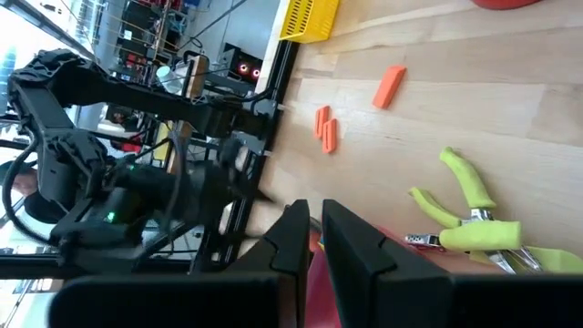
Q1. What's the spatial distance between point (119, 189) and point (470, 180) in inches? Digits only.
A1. 13.4

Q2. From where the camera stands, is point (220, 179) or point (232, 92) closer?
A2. point (220, 179)

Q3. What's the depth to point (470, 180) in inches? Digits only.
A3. 10.4

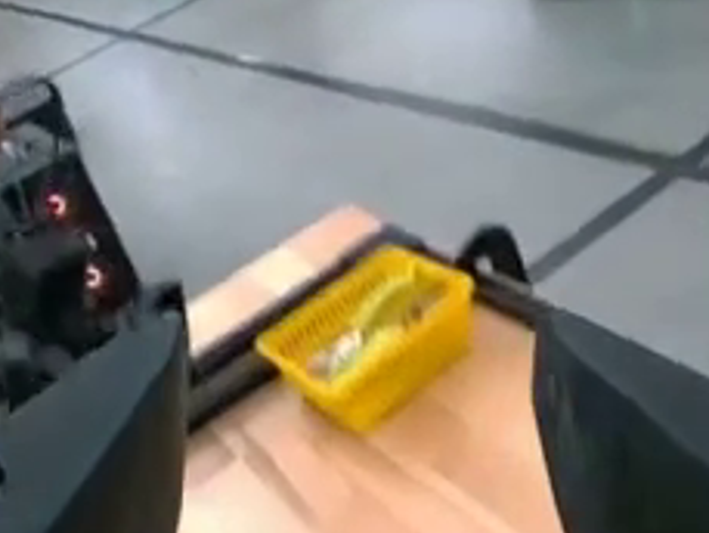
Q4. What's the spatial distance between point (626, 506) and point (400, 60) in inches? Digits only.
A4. 146.5

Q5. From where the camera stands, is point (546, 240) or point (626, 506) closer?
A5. point (626, 506)

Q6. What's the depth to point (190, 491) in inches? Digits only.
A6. 31.5

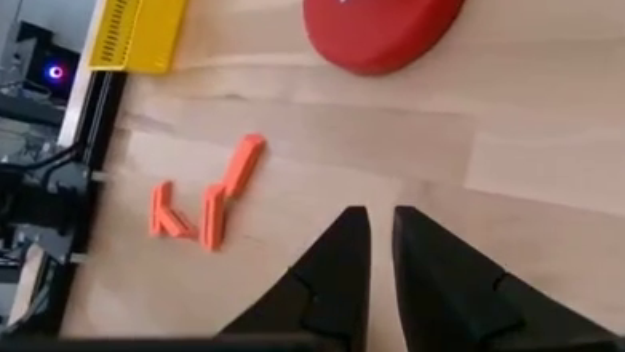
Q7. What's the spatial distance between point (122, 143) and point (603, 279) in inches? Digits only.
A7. 22.9

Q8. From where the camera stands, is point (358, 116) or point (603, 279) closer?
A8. point (603, 279)

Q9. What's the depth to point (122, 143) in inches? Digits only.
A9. 26.7

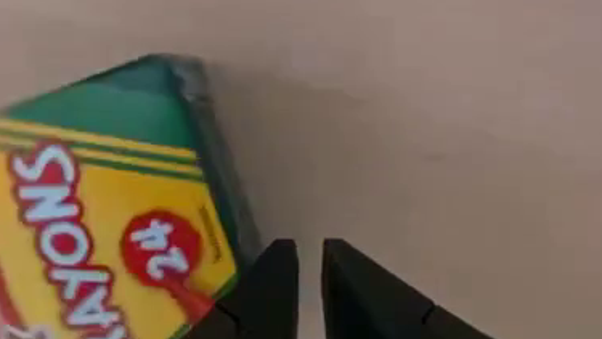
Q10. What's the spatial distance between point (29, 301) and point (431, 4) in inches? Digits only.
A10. 4.3

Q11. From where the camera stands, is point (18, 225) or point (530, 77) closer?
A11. point (18, 225)

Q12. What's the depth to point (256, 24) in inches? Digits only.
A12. 4.8

